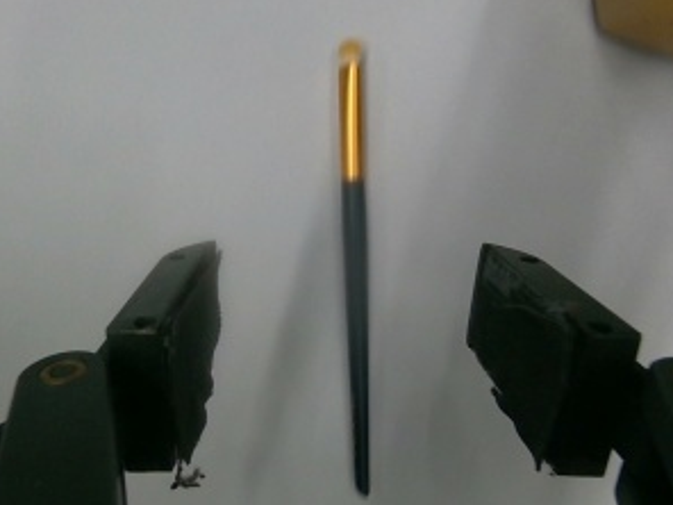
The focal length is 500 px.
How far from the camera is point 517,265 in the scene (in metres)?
0.09

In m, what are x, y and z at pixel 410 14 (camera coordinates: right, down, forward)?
(0.024, -0.078, 0.164)

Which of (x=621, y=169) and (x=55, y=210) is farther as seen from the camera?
(x=621, y=169)

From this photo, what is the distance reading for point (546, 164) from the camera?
17.4cm

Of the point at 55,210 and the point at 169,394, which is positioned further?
the point at 55,210

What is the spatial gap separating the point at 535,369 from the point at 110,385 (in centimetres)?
6.4

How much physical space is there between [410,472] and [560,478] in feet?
0.18

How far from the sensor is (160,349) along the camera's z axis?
0.07 meters

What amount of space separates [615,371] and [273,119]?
0.12 meters

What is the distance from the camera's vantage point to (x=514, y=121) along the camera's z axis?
0.561 feet

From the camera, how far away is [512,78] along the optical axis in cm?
17.0

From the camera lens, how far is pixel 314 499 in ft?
0.57

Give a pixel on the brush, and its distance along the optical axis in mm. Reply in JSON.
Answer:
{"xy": [355, 246], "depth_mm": 165}

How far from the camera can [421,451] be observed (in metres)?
0.18

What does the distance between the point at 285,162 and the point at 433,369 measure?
0.289 feet

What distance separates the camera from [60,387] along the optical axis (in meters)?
0.06

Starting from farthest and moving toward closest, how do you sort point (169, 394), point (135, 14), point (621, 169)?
point (621, 169) > point (135, 14) > point (169, 394)

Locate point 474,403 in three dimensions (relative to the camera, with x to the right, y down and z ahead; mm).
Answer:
(48, 54, 179)
